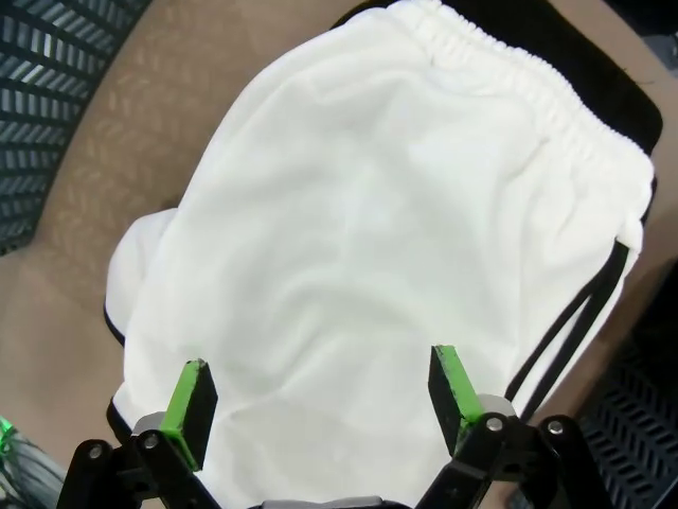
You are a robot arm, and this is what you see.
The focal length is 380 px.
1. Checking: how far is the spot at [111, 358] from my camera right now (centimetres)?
24.5cm
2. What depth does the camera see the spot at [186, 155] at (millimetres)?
219mm
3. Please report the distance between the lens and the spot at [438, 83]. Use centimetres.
13.9cm
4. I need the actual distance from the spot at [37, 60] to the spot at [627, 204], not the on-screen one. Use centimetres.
29.7cm
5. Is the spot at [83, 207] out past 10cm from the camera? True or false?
True
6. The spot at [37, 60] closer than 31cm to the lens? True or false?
True
